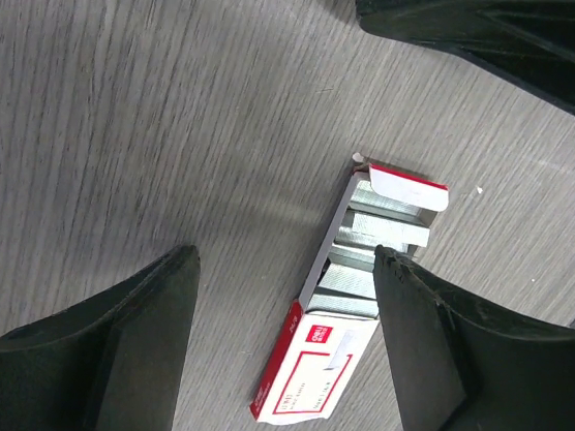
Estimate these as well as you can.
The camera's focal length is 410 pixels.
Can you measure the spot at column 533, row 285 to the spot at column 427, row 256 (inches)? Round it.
A string stretched from the spot at column 533, row 285 to the spot at column 427, row 256 would measure 3 in.
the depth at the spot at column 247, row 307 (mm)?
The range from the camera to the spot at column 247, row 307 is 174 mm.
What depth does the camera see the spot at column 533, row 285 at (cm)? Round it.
From the lens, the spot at column 533, row 285 is about 22 cm away.
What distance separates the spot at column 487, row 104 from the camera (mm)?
From where the picture was taken, the spot at column 487, row 104 is about 154 mm away.
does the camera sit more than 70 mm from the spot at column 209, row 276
Yes.
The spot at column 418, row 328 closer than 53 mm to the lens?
No.
